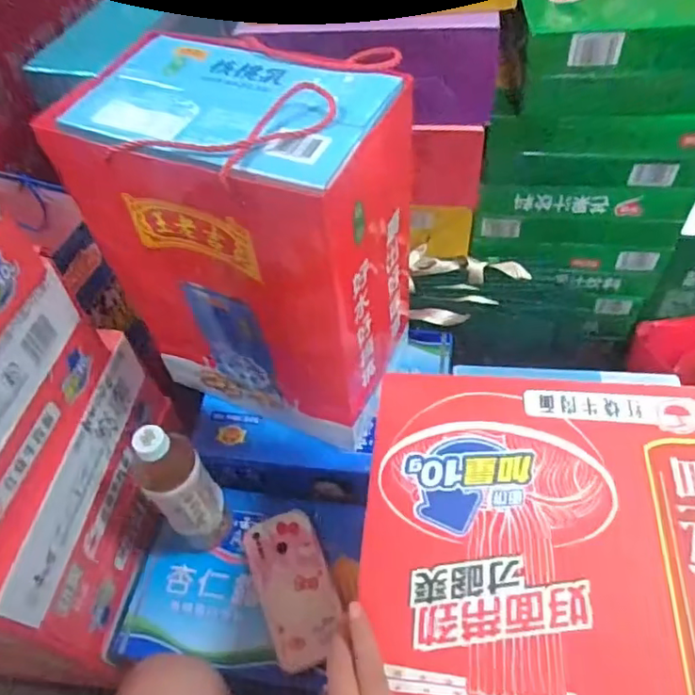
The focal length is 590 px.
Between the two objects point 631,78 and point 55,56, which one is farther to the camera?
point 55,56

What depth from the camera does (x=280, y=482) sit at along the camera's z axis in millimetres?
750

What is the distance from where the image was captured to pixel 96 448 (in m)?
0.616

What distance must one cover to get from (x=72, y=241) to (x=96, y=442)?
252mm

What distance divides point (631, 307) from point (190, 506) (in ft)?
2.209

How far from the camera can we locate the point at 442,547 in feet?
1.488

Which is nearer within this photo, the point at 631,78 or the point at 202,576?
the point at 631,78

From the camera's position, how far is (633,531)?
0.444 meters

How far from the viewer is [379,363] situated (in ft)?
2.147

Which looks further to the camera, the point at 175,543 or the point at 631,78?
the point at 175,543

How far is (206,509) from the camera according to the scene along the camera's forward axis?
24.92 inches

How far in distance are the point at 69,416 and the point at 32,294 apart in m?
0.128

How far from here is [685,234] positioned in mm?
768

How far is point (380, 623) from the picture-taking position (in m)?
0.423

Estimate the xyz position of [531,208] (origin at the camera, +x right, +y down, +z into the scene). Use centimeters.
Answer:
(23.5, -17.8, 75.4)

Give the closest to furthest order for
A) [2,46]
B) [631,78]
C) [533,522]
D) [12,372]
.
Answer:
[533,522] < [12,372] < [631,78] < [2,46]

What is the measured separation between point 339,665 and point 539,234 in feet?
1.941

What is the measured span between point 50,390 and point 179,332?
6.50 inches

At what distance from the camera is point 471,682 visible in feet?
1.296

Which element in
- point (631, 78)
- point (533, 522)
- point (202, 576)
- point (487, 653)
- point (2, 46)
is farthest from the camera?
point (2, 46)

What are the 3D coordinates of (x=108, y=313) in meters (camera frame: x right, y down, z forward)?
(-0.328, -0.047, 0.812)

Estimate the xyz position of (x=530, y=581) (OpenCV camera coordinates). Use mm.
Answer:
(133, 170, 430)

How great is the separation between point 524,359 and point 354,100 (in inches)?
20.86
